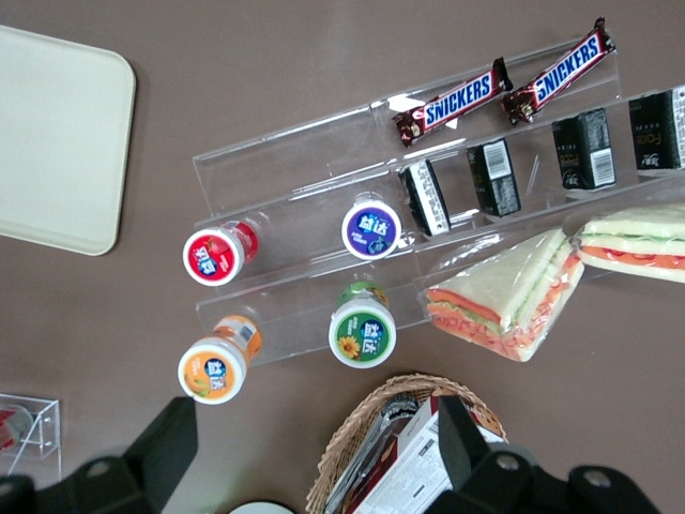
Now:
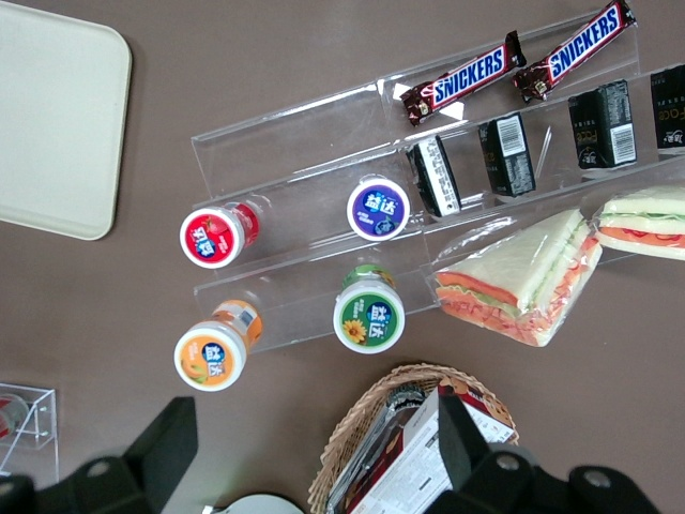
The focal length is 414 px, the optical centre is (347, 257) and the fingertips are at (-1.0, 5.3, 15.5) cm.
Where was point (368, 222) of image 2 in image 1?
[362, 242]
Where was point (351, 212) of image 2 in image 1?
[346, 233]
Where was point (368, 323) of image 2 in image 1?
[361, 339]
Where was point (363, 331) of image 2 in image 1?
[357, 347]
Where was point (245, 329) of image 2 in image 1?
[245, 344]
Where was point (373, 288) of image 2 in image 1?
[365, 307]
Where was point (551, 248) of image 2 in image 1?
[534, 269]
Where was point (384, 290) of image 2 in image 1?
[376, 308]
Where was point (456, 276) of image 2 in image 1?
[445, 294]
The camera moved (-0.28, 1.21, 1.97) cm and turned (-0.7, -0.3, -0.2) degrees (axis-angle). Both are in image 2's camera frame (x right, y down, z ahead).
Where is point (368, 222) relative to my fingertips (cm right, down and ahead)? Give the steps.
Match in image 1: (362, 242)
Lens distortion: small
Corrected for the turn = (362, 242) rotated by (0.7, 0.3, 0.2) degrees = (364, 237)
Shift in y = 237 - 222 = 15 px
Pixels from centre = 237 - 257 = -20 px
Depth = (focal length * move down - pixels from centre * move ahead) / shift = (414 * 1.21 - (-20) * 1.97) / 15 = (500.94 - (-39.4)) / 15 = 540.34 / 15 = 36.0 cm
Right of the camera = (x - centre x) * depth / focal length = (368 - 347) * 36.0 / 414 = 1.8 cm
Down from the camera = (y - centre y) * depth / focal length = (222 - 257) * 36.0 / 414 = -3.0 cm
Offset = (right, down, depth) - fingertips = (1.8, -3.0, 36.0) - (-1.0, 5.3, 15.5) = (2.8, -8.3, 20.5) cm
Between the fingers? no
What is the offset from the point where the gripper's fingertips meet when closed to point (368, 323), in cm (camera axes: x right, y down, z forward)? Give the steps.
Match in image 1: (361, 339)
Lens distortion: small
Corrected for the turn = (361, 339) rotated by (0.7, 0.3, 0.2) degrees = (363, 334)
Shift in y = 334 - 323 = 11 px
Pixels from centre = 334 - 257 = 77 px
Depth = (focal length * move down - pixels from centre * move ahead) / shift = (414 * 1.21 - 77 * 1.97) / 11 = (500.94 - 151.69) / 11 = 349.25 / 11 = 31.8 cm
Right of the camera = (x - centre x) * depth / focal length = (368 - 347) * 31.8 / 414 = 1.6 cm
Down from the camera = (y - centre y) * depth / focal length = (323 - 257) * 31.8 / 414 = 5.1 cm
Offset = (right, down, depth) - fingertips = (1.6, 5.1, 31.8) - (-1.0, 5.3, 15.5) = (2.6, -0.2, 16.3) cm
Between the fingers? no
